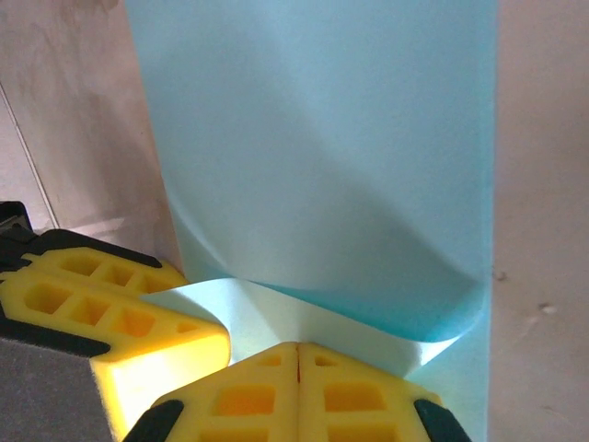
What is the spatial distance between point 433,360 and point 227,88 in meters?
0.076

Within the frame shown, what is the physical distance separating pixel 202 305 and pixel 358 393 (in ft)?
0.188

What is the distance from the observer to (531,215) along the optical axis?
0.169 feet

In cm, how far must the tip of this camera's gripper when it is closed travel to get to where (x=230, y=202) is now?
4.6

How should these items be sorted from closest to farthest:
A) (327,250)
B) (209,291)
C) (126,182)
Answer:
(327,250), (209,291), (126,182)

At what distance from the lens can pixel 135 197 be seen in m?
0.141

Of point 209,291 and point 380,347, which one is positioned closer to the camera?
point 380,347

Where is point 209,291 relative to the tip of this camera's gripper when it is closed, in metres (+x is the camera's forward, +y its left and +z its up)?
(0.016, 0.026, 0.015)

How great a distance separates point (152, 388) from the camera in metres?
0.095

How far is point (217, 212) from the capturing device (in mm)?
105

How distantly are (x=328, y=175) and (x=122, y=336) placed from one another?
6.9cm

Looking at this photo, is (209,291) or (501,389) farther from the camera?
(209,291)

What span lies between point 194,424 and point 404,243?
0.047 metres

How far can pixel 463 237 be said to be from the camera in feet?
0.192

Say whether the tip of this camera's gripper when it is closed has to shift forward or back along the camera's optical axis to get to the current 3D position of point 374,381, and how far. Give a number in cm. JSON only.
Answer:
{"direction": "back", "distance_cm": 2.3}

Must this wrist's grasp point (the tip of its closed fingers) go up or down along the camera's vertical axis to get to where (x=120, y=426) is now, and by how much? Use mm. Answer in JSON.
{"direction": "down", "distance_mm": 17}

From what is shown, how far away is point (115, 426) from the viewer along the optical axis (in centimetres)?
9.3

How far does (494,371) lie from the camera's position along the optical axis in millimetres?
61

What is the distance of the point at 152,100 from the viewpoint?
0.115 meters

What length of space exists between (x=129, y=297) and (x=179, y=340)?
2.2cm

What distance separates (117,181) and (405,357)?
13.1cm

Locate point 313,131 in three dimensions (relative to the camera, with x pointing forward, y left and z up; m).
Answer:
(0.074, -0.004, 0.019)

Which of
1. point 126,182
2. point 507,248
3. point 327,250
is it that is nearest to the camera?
point 507,248

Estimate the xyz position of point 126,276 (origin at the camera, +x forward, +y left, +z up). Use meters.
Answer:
(0.122, 0.057, -0.017)

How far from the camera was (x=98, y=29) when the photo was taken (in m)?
0.128

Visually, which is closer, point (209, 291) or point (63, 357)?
point (63, 357)

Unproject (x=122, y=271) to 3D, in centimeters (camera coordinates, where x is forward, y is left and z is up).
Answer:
(12.1, 5.8, -1.6)
